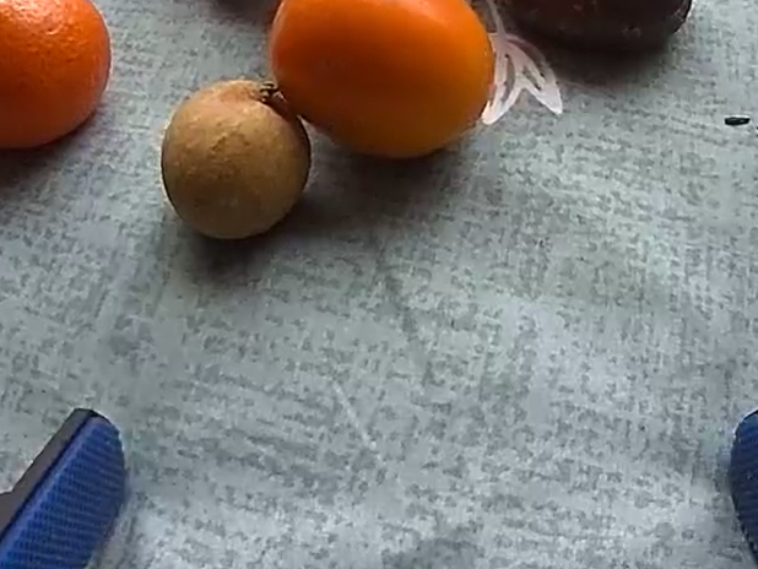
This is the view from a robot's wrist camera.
Rotate the picture so its right edge becomes the top. Is the big orange at column 382, row 55 now below or above the tangerine at column 21, row 60?
Above.
If the screen darkens row by row starting at the top, which of the small kiwi-coloured fruit at column 232, row 150 or the tangerine at column 21, row 60 goes dark first?
The tangerine.
Rotating the picture 90 degrees counterclockwise, which would sit farther right, the big orange at column 382, row 55 or the small kiwi-coloured fruit at column 232, row 150?
The small kiwi-coloured fruit.
Which should a helper touch first if told to work through the objects from left to right in this photo, the small kiwi-coloured fruit at column 232, row 150 or the big orange at column 382, row 55?
The small kiwi-coloured fruit.
Would a block dropped immediately to the image-left of the small kiwi-coloured fruit at column 232, row 150 crowd the space between the small kiwi-coloured fruit at column 232, row 150 and the tangerine at column 21, row 60?
Yes.
